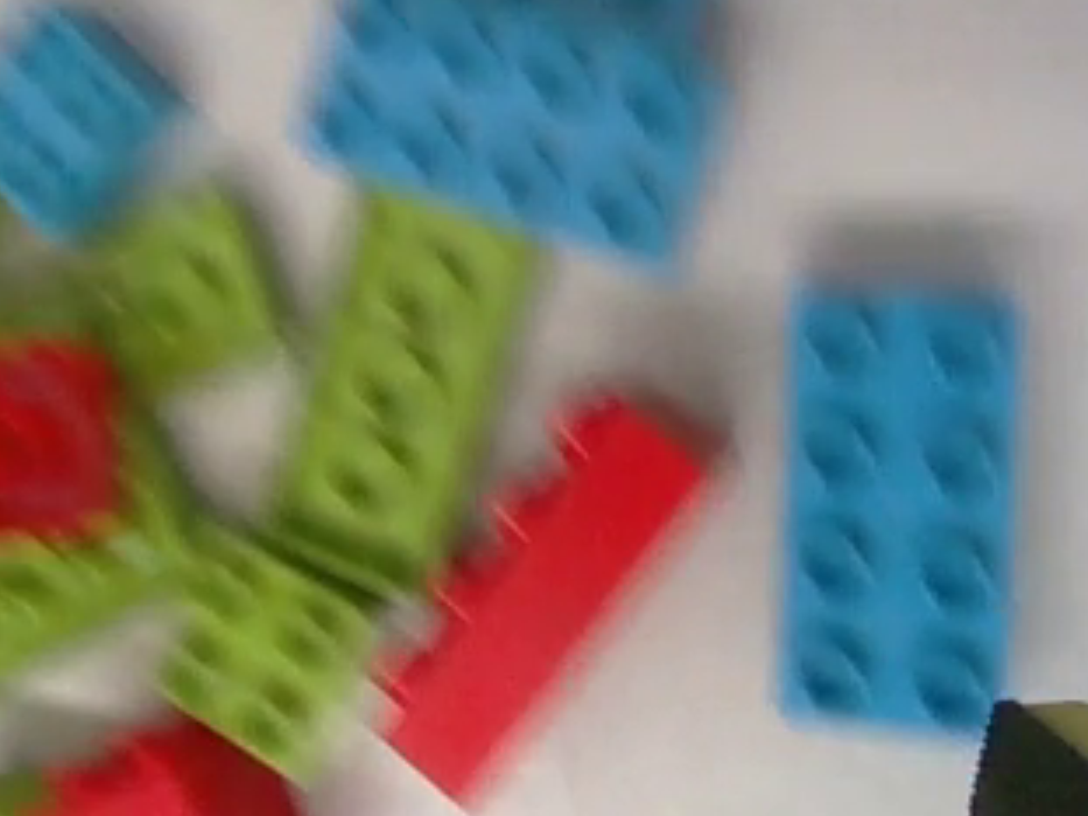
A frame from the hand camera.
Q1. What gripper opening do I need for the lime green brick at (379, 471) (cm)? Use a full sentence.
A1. The span of the lime green brick at (379, 471) from edge to edge is 3.1 centimeters.

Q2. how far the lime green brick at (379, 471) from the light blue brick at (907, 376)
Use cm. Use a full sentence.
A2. The estimated distance from the light blue brick at (907, 376) to the lime green brick at (379, 471) is 8.6 centimeters.

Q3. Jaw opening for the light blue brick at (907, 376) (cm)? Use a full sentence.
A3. The width across the light blue brick at (907, 376) works out to 3.0 centimeters.

